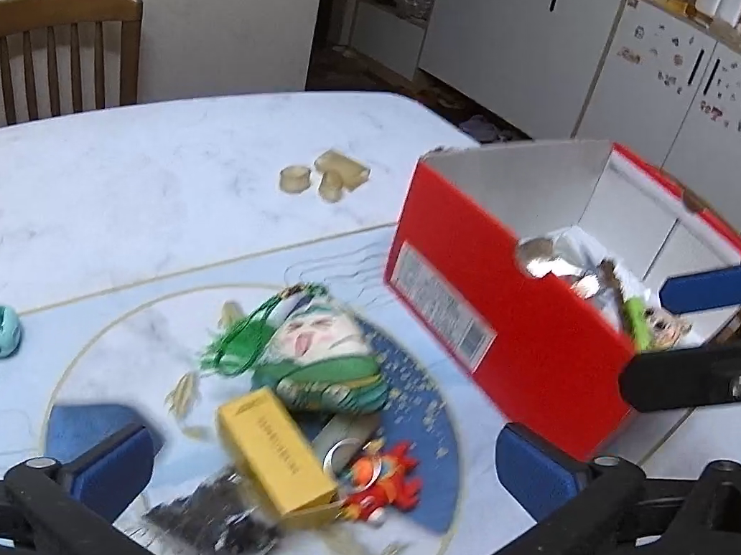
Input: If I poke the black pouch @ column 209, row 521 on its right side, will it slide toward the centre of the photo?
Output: no
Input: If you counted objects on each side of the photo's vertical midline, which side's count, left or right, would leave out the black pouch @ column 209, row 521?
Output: right
